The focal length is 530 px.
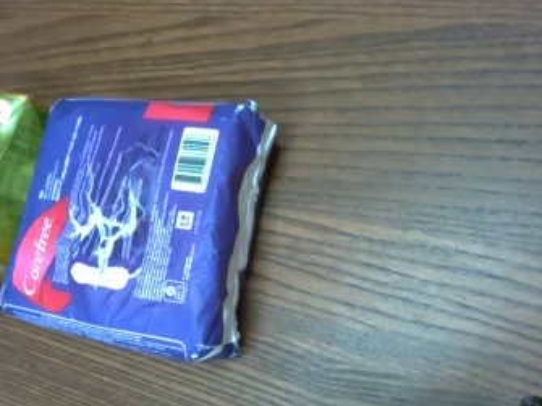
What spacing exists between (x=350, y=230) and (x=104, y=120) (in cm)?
14.4

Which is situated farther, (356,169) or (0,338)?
(0,338)

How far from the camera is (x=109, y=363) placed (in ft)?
0.997

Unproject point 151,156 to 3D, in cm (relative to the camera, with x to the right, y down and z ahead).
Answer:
(-6.0, -2.3, 26.3)

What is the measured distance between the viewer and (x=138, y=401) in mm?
292

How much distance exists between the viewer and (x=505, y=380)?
0.801 feet

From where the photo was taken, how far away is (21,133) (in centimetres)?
31.7

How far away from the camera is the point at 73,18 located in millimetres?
384

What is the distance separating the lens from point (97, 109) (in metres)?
0.285

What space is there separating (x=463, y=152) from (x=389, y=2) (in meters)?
0.102

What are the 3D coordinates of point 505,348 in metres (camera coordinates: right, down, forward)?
(0.111, 0.069, 0.248)

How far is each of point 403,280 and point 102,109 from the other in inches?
7.22

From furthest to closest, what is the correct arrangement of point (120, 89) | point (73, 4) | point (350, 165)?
point (73, 4), point (120, 89), point (350, 165)

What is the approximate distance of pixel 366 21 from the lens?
0.315 m

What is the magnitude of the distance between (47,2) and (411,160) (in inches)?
11.69

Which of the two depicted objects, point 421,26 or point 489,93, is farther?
point 421,26

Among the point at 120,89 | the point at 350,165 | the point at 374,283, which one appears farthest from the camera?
the point at 120,89

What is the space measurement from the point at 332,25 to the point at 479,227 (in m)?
0.147

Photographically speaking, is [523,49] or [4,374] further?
[4,374]

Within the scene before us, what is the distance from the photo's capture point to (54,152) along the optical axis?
0.933 ft

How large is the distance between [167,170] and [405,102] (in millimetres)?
136

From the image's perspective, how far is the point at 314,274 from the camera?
283 millimetres

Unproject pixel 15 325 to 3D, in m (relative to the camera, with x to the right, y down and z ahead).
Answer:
(-0.166, 0.080, 0.329)
